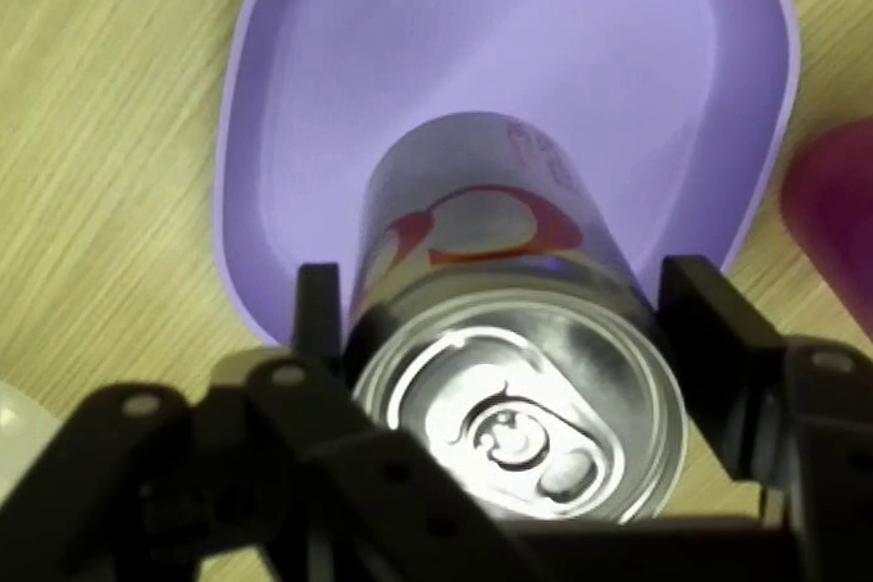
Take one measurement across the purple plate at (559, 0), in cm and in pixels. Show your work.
Real size ≈ 18.0 cm
Opposite edges: (221, 119), (797, 42)
Apparent size = √((797 − 221)² + (119 − 42)²) = 581 px
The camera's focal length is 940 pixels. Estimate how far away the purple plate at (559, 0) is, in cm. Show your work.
Distance from the camera = focal length × real size ÷ apparent size = 940 × 18.0 ÷ 581 = 29.1 cm
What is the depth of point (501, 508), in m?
0.149
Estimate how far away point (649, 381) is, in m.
0.143
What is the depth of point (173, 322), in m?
0.364
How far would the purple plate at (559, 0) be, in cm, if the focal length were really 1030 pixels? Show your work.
Distance from the camera = focal length × real size ÷ apparent size = 1030 × 18.0 ÷ 581 = 31.9 cm
